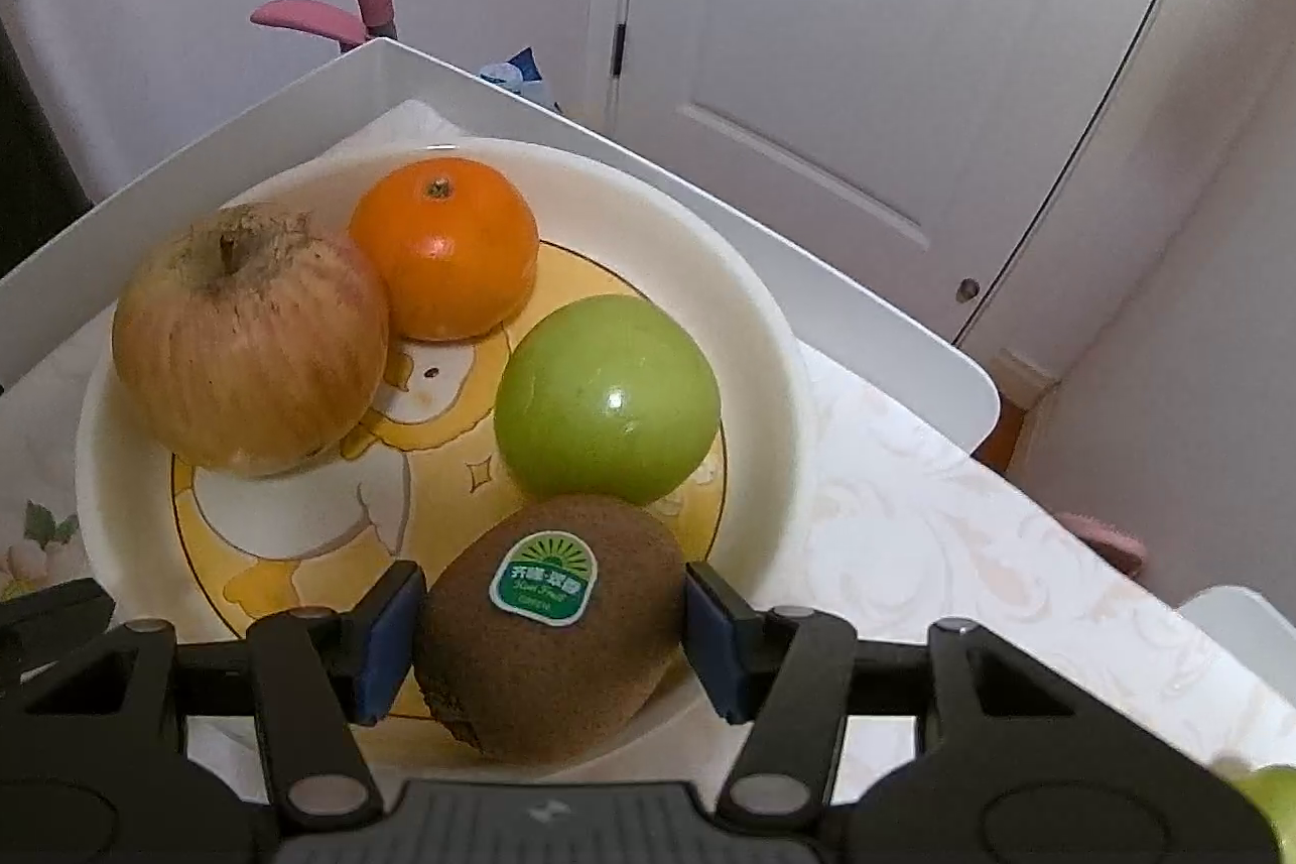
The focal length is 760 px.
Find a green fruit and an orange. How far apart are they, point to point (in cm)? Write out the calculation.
Green fruit: pixel (606, 395), depth ~ 17.1 cm
Orange: pixel (448, 236), depth ~ 20.2 cm
Gap in the image plane ~ 5.9 cm
Depth gap = 20.2 - 17.1 = 3.1 cm
Straight-line distance = sqrt(gap in the image plane**2 + depth gap**2) = sqrt(5.9**2 + 3.1**2) = 6.7 cm
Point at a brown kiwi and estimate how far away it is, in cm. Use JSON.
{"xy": [527, 692], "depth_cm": 11.5}
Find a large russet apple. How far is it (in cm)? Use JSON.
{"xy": [253, 327], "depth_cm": 15.4}
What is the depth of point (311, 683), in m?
0.078
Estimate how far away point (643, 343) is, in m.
0.174
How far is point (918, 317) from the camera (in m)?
1.212
